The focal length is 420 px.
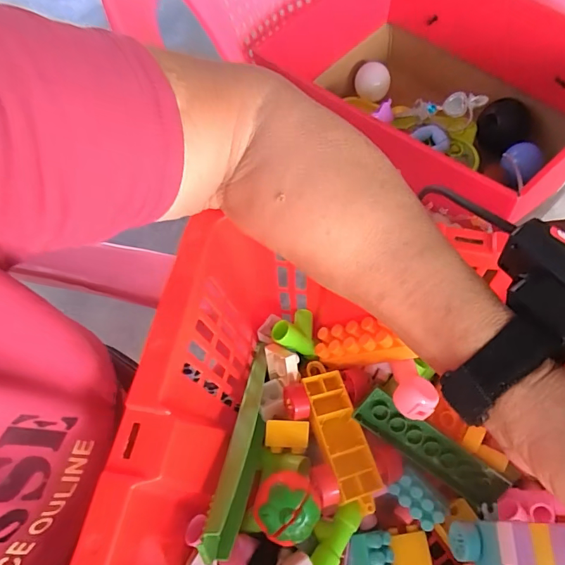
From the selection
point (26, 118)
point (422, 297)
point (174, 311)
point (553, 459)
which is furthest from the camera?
point (174, 311)

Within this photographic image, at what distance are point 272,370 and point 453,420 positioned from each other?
153mm

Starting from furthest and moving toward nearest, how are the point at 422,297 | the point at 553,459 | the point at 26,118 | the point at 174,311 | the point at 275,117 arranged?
1. the point at 174,311
2. the point at 275,117
3. the point at 422,297
4. the point at 26,118
5. the point at 553,459

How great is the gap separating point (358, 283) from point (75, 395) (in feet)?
0.555

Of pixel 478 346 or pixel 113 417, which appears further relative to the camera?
pixel 113 417

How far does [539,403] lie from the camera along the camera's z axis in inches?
6.15

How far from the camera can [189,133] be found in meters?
0.219

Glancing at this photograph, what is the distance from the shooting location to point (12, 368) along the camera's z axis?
214 mm

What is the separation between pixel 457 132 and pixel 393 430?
0.500 meters

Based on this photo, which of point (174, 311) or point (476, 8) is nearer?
point (174, 311)

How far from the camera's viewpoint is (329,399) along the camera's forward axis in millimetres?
331

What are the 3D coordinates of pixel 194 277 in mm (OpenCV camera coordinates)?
(-52, -1, 263)

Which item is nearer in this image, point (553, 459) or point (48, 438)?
point (553, 459)

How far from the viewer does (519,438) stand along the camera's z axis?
0.533 ft

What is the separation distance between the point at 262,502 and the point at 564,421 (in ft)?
0.617

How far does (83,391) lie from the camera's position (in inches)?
9.80

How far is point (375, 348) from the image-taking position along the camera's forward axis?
0.310m

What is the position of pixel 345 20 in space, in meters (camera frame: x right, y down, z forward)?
(0.097, -0.382, 0.663)

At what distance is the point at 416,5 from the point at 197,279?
0.596m

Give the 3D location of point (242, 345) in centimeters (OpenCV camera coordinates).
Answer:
(-3.1, 5.2, 34.4)

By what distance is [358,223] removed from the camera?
0.205m

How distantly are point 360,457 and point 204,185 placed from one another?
21.4 centimetres

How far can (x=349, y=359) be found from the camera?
0.331m
